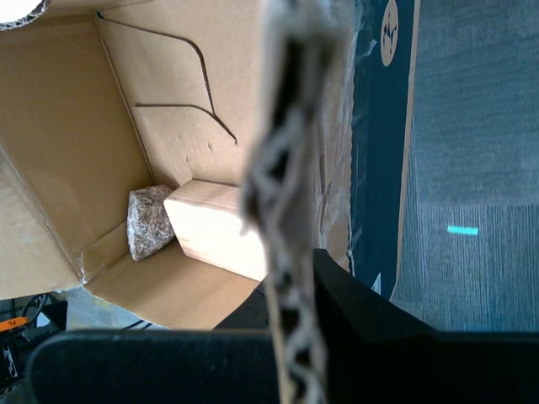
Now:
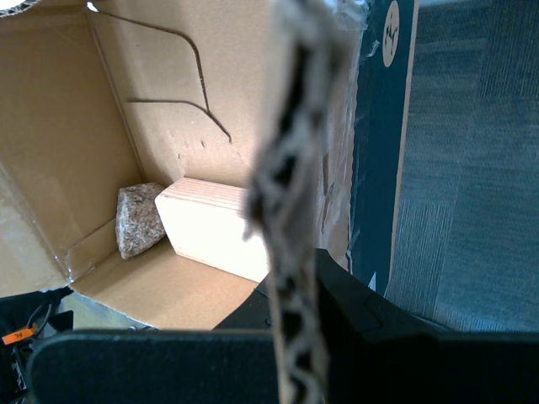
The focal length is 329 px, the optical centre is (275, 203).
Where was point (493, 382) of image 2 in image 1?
on the gripper
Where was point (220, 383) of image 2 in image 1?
on the gripper
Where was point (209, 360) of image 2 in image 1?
on the gripper
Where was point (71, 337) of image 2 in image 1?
on the gripper
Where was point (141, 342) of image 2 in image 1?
on the gripper
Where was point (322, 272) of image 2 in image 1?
on the gripper
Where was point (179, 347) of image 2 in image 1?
on the gripper
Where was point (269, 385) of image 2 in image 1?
on the gripper
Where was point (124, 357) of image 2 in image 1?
on the gripper
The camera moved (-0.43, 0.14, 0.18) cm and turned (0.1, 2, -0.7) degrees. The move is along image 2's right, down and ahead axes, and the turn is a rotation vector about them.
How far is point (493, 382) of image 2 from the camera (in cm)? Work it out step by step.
In image 1: it moves with the camera, so can't triangulate
Depth: about 3.7 cm
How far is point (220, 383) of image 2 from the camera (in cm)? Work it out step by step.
In image 1: it moves with the camera, so can't triangulate
Depth: about 3.7 cm
